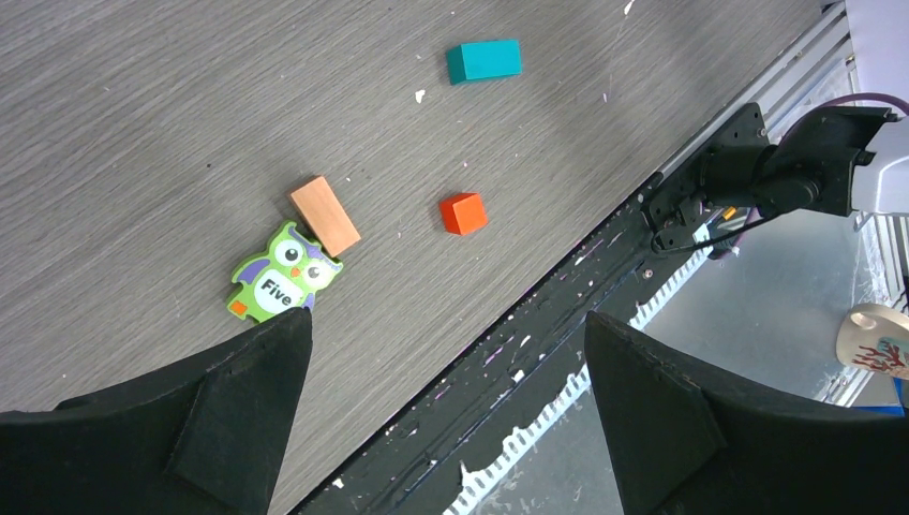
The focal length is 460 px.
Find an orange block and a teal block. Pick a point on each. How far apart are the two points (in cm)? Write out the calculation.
Orange block: at (462, 209), depth ≈ 34.9 cm
Teal block: at (483, 59), depth ≈ 33.8 cm
Offset in the image plane ≈ 11.0 cm
Depth offset = 34.9 - 33.8 = 1.1 cm
Distance = sqrt(offset in the image plane^2 + depth offset^2) = sqrt(11.0^2 + 1.1^2) = 11.1 cm
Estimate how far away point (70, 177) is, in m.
0.259
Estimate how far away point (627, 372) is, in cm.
11.1
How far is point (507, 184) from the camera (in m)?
0.392
